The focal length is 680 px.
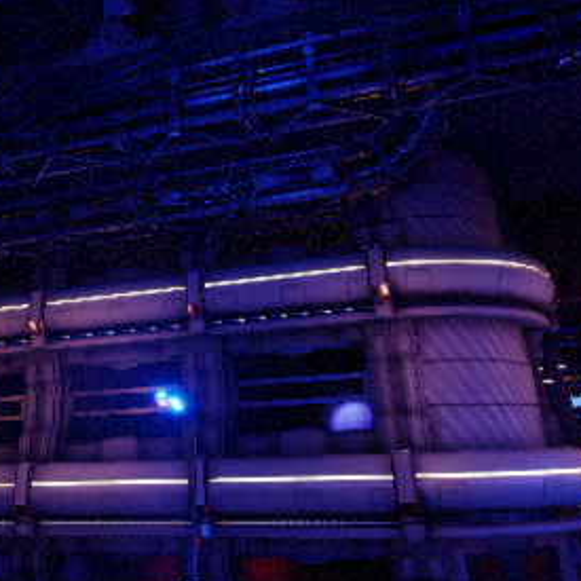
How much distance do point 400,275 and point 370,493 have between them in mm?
4885

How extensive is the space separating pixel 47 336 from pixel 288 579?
347 inches

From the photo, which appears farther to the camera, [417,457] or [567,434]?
[567,434]

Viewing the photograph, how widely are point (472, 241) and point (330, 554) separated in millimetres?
8409

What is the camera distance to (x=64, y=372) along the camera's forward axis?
20.0 m

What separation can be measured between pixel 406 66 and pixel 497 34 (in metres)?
1.45

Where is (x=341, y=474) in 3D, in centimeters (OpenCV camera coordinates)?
(100, 392, 1667)

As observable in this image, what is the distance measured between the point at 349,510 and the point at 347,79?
10012mm

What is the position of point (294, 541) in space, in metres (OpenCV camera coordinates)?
(-0.06, 5.72, 17.75)

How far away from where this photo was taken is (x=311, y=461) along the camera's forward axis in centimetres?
1698

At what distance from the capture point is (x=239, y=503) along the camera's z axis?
17163 mm

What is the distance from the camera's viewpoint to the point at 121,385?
64.7 feet

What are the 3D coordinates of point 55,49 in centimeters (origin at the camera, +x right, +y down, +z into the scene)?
(-441, -449, 1167)

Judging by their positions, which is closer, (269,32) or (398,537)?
(269,32)

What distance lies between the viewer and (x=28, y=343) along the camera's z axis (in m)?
19.7

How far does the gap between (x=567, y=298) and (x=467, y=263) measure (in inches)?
342

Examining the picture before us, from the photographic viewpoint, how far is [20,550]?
62.3 ft

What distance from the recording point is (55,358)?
65.1ft

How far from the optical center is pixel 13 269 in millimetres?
21410

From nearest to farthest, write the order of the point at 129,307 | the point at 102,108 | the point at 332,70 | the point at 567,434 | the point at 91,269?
the point at 332,70, the point at 102,108, the point at 129,307, the point at 91,269, the point at 567,434

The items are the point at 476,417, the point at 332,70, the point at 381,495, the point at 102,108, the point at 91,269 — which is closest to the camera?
the point at 332,70

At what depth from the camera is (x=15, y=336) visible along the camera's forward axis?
1993 cm

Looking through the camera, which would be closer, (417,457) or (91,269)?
(417,457)
